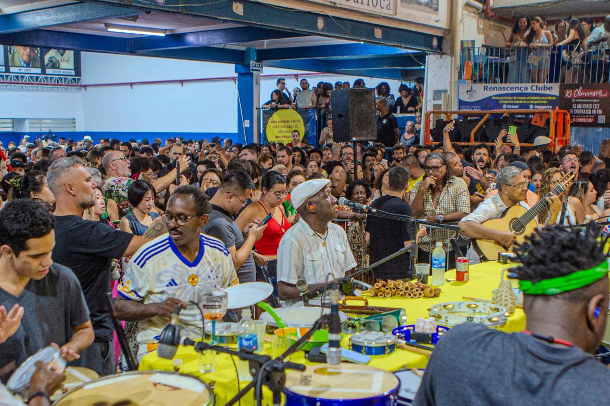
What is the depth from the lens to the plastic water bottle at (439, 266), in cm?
588.3
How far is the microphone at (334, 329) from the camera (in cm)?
338.3
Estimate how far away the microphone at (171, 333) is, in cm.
298.2
